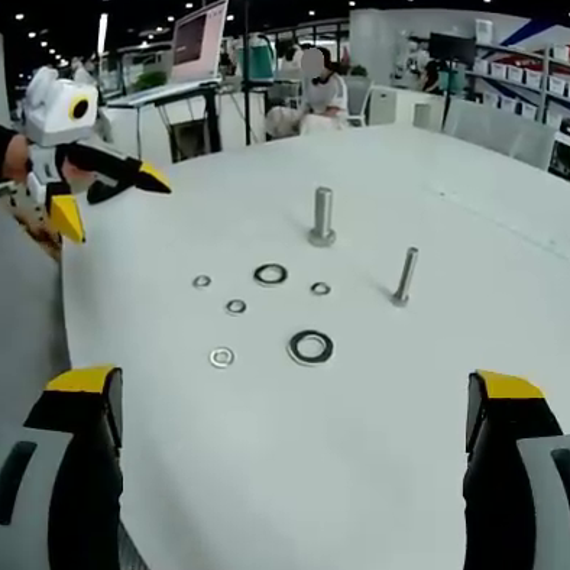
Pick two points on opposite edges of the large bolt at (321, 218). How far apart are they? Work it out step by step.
True size ≈ 7.0 cm
Endpoints: (321, 187), (321, 246)
Size in the image = 246 − 187 = 59 px
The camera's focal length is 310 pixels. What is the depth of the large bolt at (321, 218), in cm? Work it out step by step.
Depth = focal length × true size ÷ size in the image = 310 × 7.0 ÷ 59 = 36.8 cm
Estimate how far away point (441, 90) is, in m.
2.89
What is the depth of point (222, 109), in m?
2.04
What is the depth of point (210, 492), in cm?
13.5
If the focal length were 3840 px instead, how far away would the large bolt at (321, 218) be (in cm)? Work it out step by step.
Depth = focal length × true size ÷ size in the image = 3840 × 7.0 ÷ 59 = 455.6 cm
